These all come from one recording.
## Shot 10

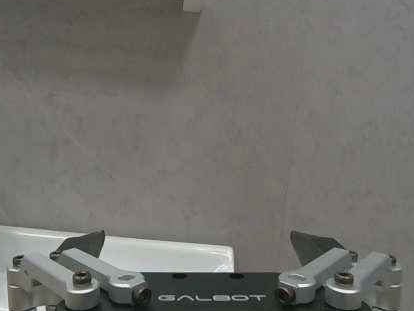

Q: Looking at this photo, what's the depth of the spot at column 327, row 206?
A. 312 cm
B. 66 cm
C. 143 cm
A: B. 66 cm
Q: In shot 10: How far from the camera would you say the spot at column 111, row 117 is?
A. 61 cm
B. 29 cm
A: A. 61 cm
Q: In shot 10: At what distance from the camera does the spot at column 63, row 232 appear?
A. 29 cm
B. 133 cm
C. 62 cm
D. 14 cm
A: C. 62 cm
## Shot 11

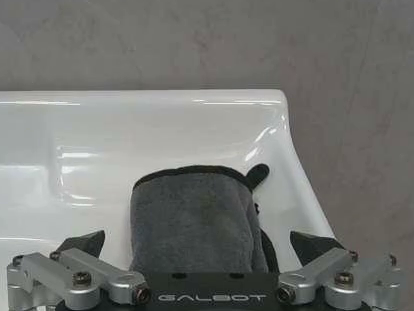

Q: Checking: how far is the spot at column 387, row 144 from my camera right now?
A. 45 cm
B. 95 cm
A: A. 45 cm
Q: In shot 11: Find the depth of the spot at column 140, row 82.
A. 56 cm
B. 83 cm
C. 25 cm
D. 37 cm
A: D. 37 cm
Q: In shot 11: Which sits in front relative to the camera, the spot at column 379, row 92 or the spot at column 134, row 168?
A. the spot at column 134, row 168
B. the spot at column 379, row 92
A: A. the spot at column 134, row 168
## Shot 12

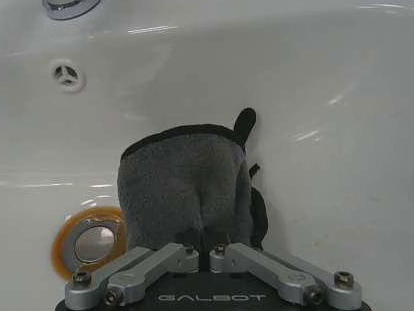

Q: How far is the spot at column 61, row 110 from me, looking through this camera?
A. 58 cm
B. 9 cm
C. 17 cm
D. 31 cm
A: D. 31 cm
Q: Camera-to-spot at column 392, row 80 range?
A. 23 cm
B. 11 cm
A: A. 23 cm
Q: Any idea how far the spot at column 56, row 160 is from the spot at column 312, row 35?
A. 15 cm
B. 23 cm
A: B. 23 cm
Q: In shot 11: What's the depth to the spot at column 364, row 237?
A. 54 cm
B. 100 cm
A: A. 54 cm
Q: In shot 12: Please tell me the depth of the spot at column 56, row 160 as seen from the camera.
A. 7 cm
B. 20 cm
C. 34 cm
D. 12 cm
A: C. 34 cm
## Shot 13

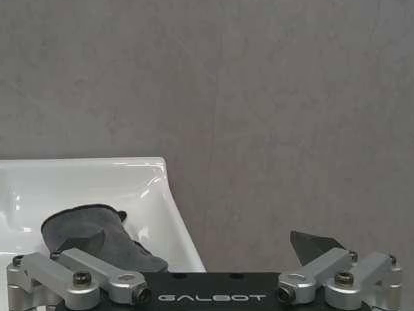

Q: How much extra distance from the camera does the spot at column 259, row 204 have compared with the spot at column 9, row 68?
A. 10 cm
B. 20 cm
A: B. 20 cm
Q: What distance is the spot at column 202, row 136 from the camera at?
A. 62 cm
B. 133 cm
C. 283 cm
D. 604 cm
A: A. 62 cm
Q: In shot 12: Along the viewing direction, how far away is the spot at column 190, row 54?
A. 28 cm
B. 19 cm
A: A. 28 cm
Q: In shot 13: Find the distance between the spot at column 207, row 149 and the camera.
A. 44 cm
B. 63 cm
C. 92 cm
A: B. 63 cm
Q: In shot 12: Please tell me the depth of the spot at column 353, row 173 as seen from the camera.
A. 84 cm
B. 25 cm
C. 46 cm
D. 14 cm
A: B. 25 cm
